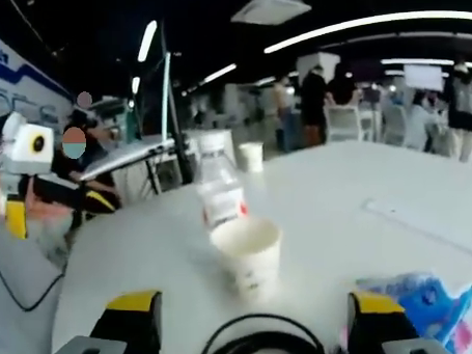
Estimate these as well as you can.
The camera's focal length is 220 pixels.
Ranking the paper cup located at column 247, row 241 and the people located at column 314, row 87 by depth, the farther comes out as the people.
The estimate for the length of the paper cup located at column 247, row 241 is 0.089 m.
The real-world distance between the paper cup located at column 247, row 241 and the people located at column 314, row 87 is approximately 3.398 m.
